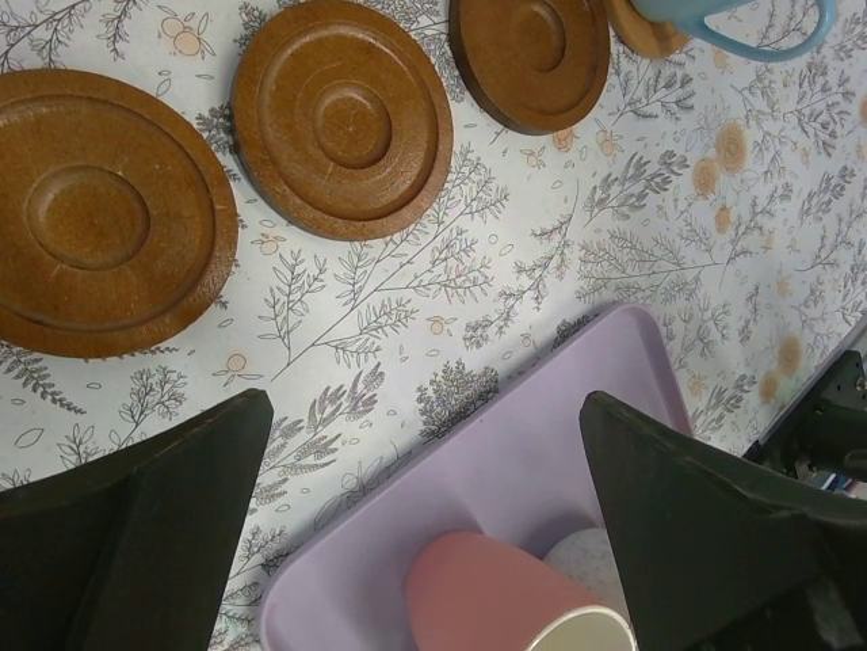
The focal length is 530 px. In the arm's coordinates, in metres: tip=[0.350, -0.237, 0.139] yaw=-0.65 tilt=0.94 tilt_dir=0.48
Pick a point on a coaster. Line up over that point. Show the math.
Coaster: at (118, 223)
Where the gripper would land: (298, 356)
Error right in the image ~ -0.075 m
Error up in the image ~ 0.059 m
Image right, in the arm's axes = (cos(yaw), sin(yaw)) = (cos(-0.65), sin(-0.65)) = (0.796, -0.605)
Image up, in the arm's axes = (-sin(yaw), cos(yaw)) = (0.605, 0.796)
Move = error right * image right + error up * image up = -0.075 * (0.796, -0.605) + 0.059 * (0.605, 0.796) = (-0.024, 0.092) m
Goal = tip + move = (0.350, -0.237) + (-0.024, 0.092) = (0.326, -0.145) m
Length of the move = sqrt((-0.024)**2 + 0.092**2) = 0.095 m
Lined up already (within 0.02 m)? 0.095 >= 0.02, so no
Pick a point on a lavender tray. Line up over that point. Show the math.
Lavender tray: at (507, 478)
Where the gripper would land: (298, 356)
Error right in the image ~ 0.127 m
Error up in the image ~ -0.082 m
Image right, in the arm's axes = (cos(yaw), sin(yaw)) = (cos(-0.65), sin(-0.65)) = (0.796, -0.605)
Image up, in the arm's axes = (-sin(yaw), cos(yaw)) = (0.605, 0.796)
Move = error right * image right + error up * image up = 0.127 * (0.796, -0.605) + (-0.082) * (0.605, 0.796) = (0.051, -0.142) m
Goal = tip + move = (0.350, -0.237) + (0.051, -0.142) = (0.401, -0.379) m
Length of the move = sqrt(0.051**2 + (-0.142)**2) = 0.151 m
Lined up already (within 0.02 m)? 0.151 >= 0.02, so no
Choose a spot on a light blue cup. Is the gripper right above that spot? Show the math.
Light blue cup: at (691, 23)
Where the gripper would land: (298, 356)
Error right in the image ~ 0.234 m
Error up in the image ~ 0.200 m
Image right, in the arm's axes = (cos(yaw), sin(yaw)) = (cos(-0.65), sin(-0.65)) = (0.796, -0.605)
Image up, in the arm's axes = (-sin(yaw), cos(yaw)) = (0.605, 0.796)
Move = error right * image right + error up * image up = 0.234 * (0.796, -0.605) + 0.200 * (0.605, 0.796) = (0.307, 0.018) m
Goal = tip + move = (0.350, -0.237) + (0.307, 0.018) = (0.657, -0.219) m
Length of the move = sqrt(0.307**2 + 0.018**2) = 0.308 m
Lined up (within 0.02 m)? 0.308 >= 0.02, so no
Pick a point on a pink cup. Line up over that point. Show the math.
Pink cup: at (480, 596)
Where the gripper would land: (298, 356)
Error right in the image ~ 0.064 m
Error up in the image ~ -0.107 m
Image right, in the arm's axes = (cos(yaw), sin(yaw)) = (cos(-0.65), sin(-0.65)) = (0.796, -0.605)
Image up, in the arm's axes = (-sin(yaw), cos(yaw)) = (0.605, 0.796)
Move = error right * image right + error up * image up = 0.064 * (0.796, -0.605) + (-0.107) * (0.605, 0.796) = (-0.014, -0.124) m
Goal = tip + move = (0.350, -0.237) + (-0.014, -0.124) = (0.336, -0.361) m
Length of the move = sqrt((-0.014)**2 + (-0.124)**2) = 0.125 m
Lined up already (within 0.02 m)? 0.125 >= 0.02, so no
